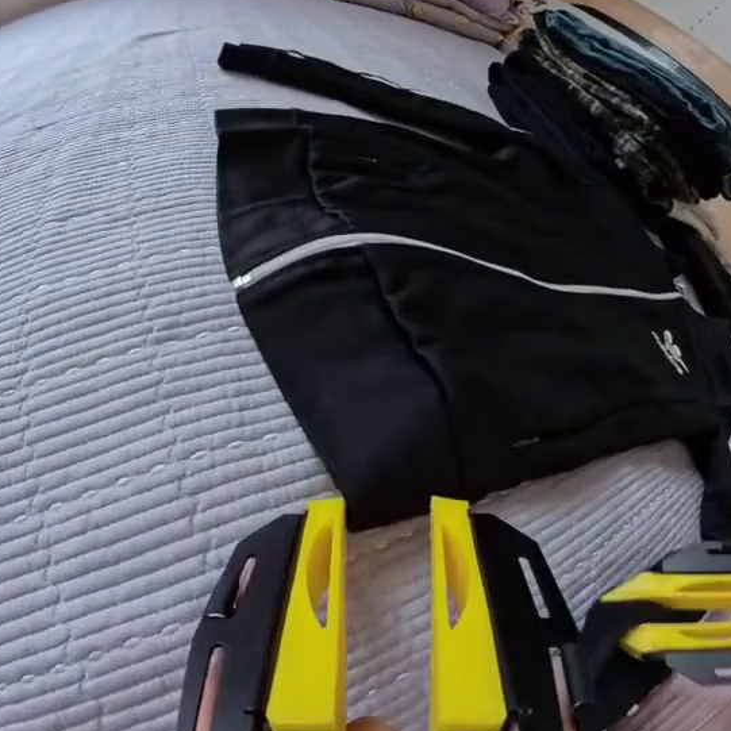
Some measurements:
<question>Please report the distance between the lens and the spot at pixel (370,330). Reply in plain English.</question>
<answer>The camera sees the spot at pixel (370,330) at a depth of 24.1 centimeters.</answer>
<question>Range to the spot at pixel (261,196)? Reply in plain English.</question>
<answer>The spot at pixel (261,196) appears at a camera distance of 28.3 centimeters.</answer>
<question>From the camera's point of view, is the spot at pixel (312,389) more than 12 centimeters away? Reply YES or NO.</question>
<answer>YES</answer>
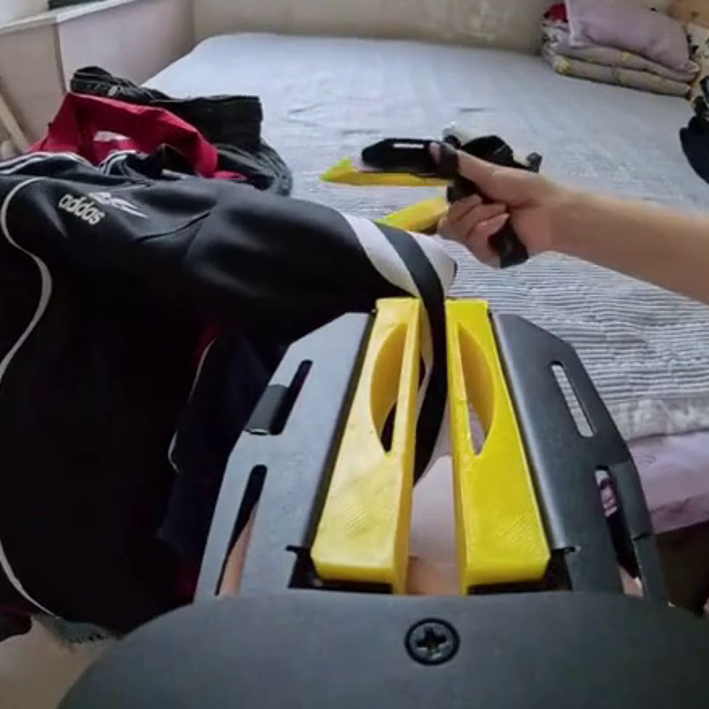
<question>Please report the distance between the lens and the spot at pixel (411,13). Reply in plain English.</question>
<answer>The camera sees the spot at pixel (411,13) at a depth of 193.2 centimeters.</answer>
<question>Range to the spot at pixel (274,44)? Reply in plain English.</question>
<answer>The spot at pixel (274,44) appears at a camera distance of 177.7 centimeters.</answer>
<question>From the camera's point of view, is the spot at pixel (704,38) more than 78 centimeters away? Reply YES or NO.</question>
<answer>YES</answer>
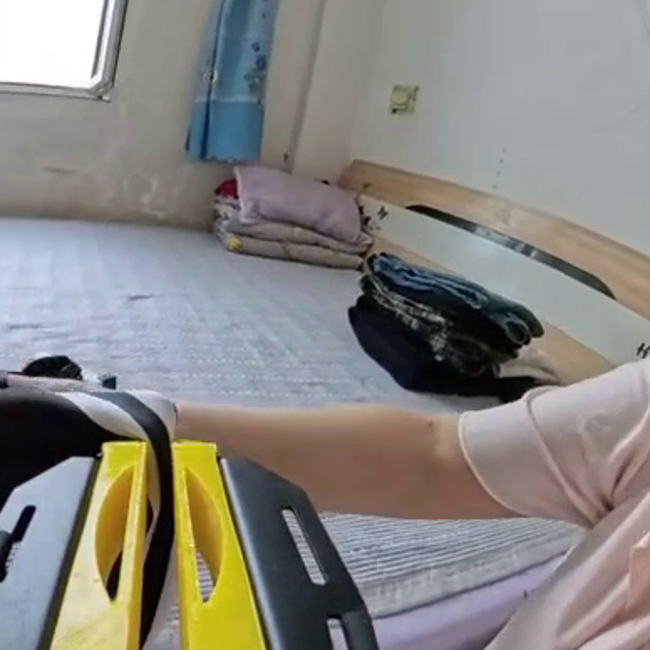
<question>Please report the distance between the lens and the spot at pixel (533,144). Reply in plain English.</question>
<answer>The camera sees the spot at pixel (533,144) at a depth of 190.8 centimeters.</answer>
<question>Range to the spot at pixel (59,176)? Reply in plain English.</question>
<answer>The spot at pixel (59,176) appears at a camera distance of 214.5 centimeters.</answer>
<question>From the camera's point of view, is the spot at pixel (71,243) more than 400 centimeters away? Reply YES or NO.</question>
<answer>NO</answer>
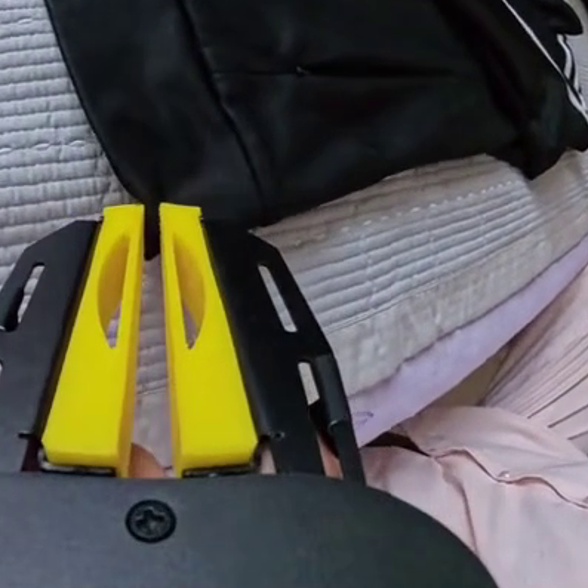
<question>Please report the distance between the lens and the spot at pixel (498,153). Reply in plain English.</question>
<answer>The camera sees the spot at pixel (498,153) at a depth of 39.1 centimeters.</answer>
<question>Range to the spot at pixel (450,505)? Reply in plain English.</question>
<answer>The spot at pixel (450,505) appears at a camera distance of 42.0 centimeters.</answer>
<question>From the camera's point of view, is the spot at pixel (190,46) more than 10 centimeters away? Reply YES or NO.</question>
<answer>YES</answer>
